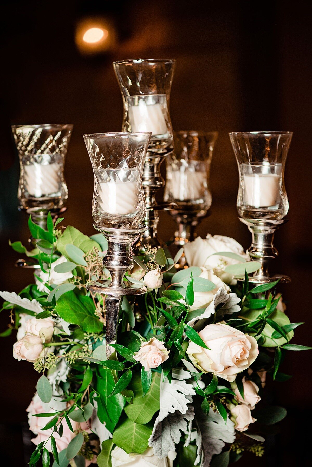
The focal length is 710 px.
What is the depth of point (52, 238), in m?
0.96
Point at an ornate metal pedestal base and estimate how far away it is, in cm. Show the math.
Position in the image: (116, 281)
Edge pixels: (109, 358), (121, 229)
Size in pixels = sqrt((121 - 109)**2 + (358 - 229)**2) = 130 px
Real size ~ 14.7 cm
Distance from the camera = focal length * real size / size in pixels = 710 * 14.7 / 130 = 80.3 cm
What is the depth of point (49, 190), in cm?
107.2
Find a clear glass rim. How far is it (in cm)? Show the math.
Position in the image: (117, 134)
Edge pixels: (83, 135), (151, 133)
Size in pixels = sqrt((151 - 83)**2 + (135 - 133)**2) = 68 px
Real size ~ 7.5 cm
Distance from the camera = focal length * real size / size in pixels = 710 * 7.5 / 68 = 78.3 cm
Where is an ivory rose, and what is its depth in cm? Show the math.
Position in the image: (223, 351)
Edge pixels: (186, 351), (258, 351)
Size in pixels = 258 - 186 = 72 px
Real size ~ 8.1 cm
Distance from the camera = focal length * real size / size in pixels = 710 * 8.1 / 72 = 79.9 cm
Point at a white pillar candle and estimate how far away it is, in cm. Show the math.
Position in the image: (118, 195)
Edge pixels: (98, 199), (138, 192)
Size in pixels = sqrt((138 - 98)**2 + (199 - 192)**2) = 41 px
Real size ~ 4.6 cm
Distance from the camera = focal length * real size / size in pixels = 710 * 4.6 / 41 = 79.7 cm
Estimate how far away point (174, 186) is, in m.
1.14
